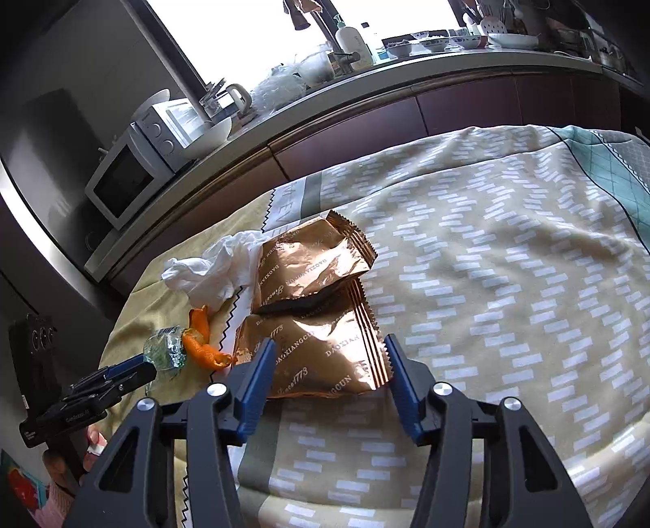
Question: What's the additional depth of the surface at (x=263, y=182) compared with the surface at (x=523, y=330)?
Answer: The distance from the camera to the surface at (x=263, y=182) exceeds that to the surface at (x=523, y=330) by 42 centimeters.

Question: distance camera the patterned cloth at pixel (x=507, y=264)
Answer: The camera's distance to the patterned cloth at pixel (x=507, y=264) comes out to 12 centimeters.

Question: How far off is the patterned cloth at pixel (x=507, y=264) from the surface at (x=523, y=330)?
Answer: The direct distance between the surface at (x=523, y=330) and the patterned cloth at pixel (x=507, y=264) works out to 4 centimeters.

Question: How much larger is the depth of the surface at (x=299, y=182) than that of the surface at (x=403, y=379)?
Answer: The surface at (x=299, y=182) is farther from the camera than the surface at (x=403, y=379) by 19 centimeters.

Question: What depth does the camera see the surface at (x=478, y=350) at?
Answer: Relative to the camera, the surface at (x=478, y=350) sits at a depth of 10 centimeters.

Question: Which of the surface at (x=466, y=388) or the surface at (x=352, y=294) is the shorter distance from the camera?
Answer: Between the surface at (x=466, y=388) and the surface at (x=352, y=294), the lens is nearest to the surface at (x=466, y=388).

